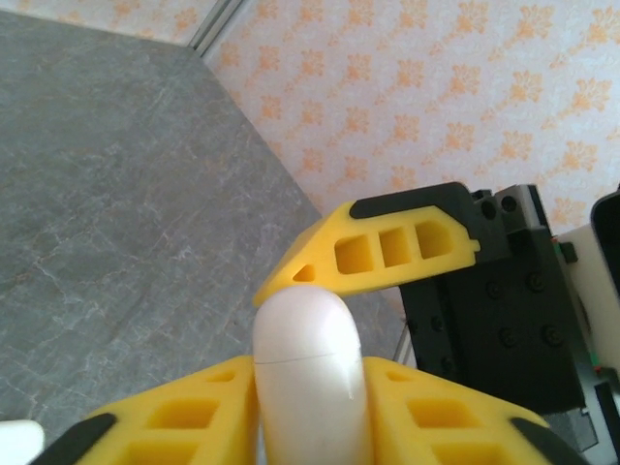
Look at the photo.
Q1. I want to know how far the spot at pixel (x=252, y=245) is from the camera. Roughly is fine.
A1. 0.55 meters

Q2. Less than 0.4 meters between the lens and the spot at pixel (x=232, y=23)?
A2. no

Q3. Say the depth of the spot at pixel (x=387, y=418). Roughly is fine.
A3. 0.06 meters

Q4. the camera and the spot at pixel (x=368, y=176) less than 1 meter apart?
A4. yes

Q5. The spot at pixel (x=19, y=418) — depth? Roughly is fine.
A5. 0.26 meters

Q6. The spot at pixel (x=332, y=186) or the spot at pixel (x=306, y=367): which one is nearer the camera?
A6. the spot at pixel (x=306, y=367)

